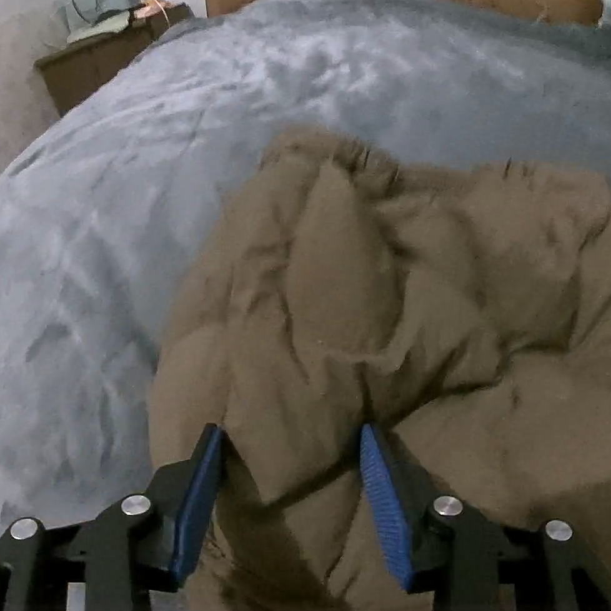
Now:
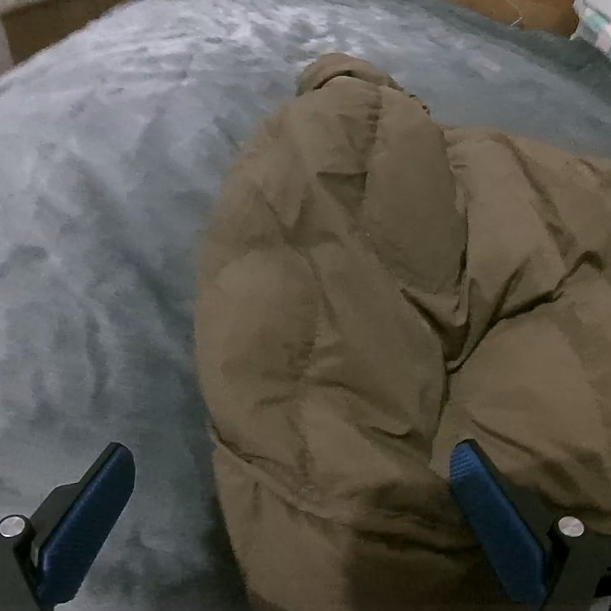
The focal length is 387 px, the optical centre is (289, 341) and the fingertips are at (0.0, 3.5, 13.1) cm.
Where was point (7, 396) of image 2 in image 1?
[39, 454]
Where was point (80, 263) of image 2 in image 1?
[96, 341]
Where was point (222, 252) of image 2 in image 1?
[178, 333]
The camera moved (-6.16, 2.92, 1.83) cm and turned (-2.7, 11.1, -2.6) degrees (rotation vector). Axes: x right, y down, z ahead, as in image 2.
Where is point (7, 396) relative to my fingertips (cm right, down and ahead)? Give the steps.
Match in image 1: (39, 454)
Lens distortion: too large to triangulate
Depth by eye ≈ 16.0 cm
Right of the camera ≈ -14.7 cm
Down from the camera ≈ 2.9 cm
From the fingertips = (right, down, depth) − fingertips = (-14.7, 2.9, 16.0) − (0.0, 3.5, 13.1) = (-14.7, -0.6, 2.9) cm
Would closing now pinch that exact spot? no
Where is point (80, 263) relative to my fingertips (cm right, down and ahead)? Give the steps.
Match in image 1: (96, 341)
Lens distortion: large, but it mostly cancels out here
Corrected for the turn = (96, 341) rotated by (2.7, -11.1, 2.6) degrees = (-9, 310)
Parallax in x = -9 − 80 = -89 px
Pixels from centre = -9 − 289 = -298 px
Depth = (focal length × move right − pixels from centre × move ahead) / parallax = (387 × (-6.16) − (-298) × 1.83) / (-89) = (-2383.92 − (-545.34)) / (-89) = -1838.58 / (-89) = 20.7 cm
Right of the camera ≈ -12.7 cm
Down from the camera ≈ -4.8 cm
From the fingertips = (right, down, depth) − fingertips = (-12.7, -4.8, 20.7) − (0.0, 3.5, 13.1) = (-12.7, -8.3, 7.6) cm
Would closing now pinch that exact spot? no
